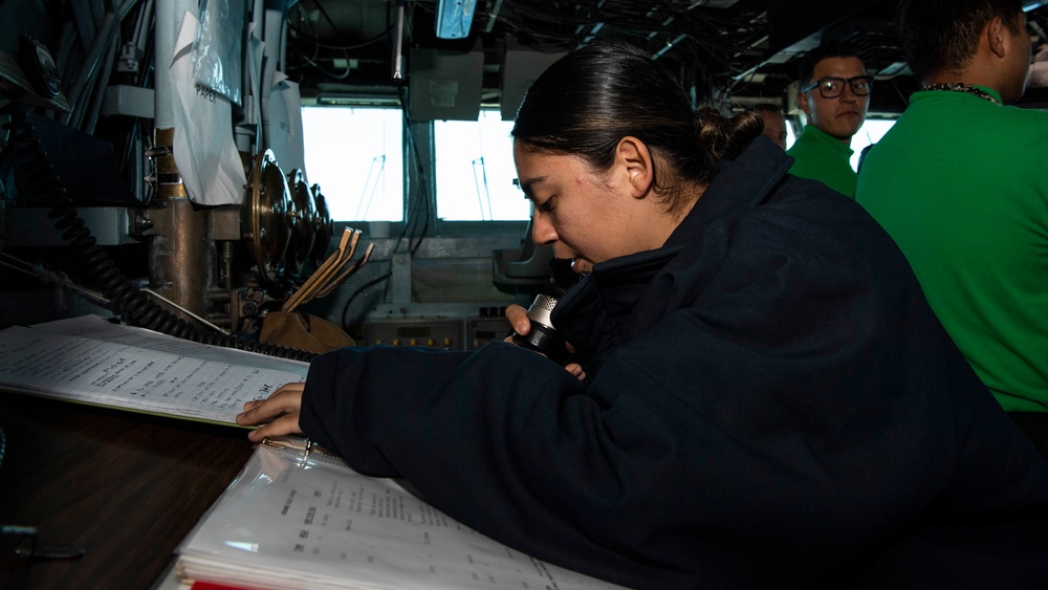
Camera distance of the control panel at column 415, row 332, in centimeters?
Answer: The camera is separated from the control panel at column 415, row 332 by 243.7 cm.
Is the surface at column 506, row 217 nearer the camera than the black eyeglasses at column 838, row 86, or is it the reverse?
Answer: The surface at column 506, row 217 and the black eyeglasses at column 838, row 86 differ in depth, and the closer of them is the black eyeglasses at column 838, row 86.
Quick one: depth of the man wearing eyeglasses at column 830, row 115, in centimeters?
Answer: The camera sees the man wearing eyeglasses at column 830, row 115 at a depth of 174.3 cm.
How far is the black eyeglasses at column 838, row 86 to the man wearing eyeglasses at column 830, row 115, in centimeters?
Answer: The distance from the black eyeglasses at column 838, row 86 to the man wearing eyeglasses at column 830, row 115 is 6.1 cm.
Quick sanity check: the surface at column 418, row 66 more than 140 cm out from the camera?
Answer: yes
